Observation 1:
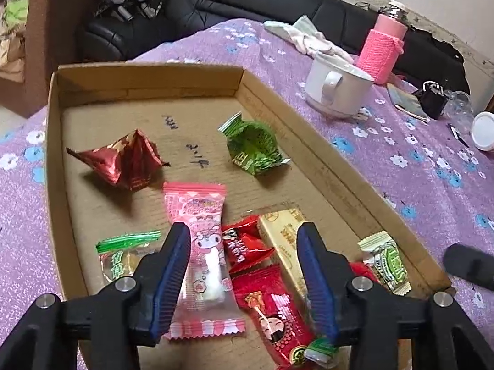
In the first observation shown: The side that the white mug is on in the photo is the right.
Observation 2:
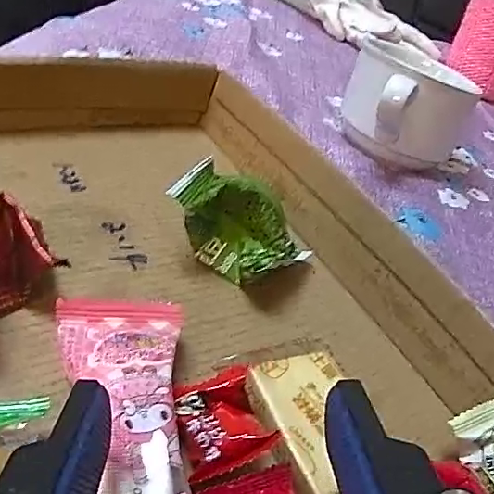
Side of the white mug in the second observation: right.
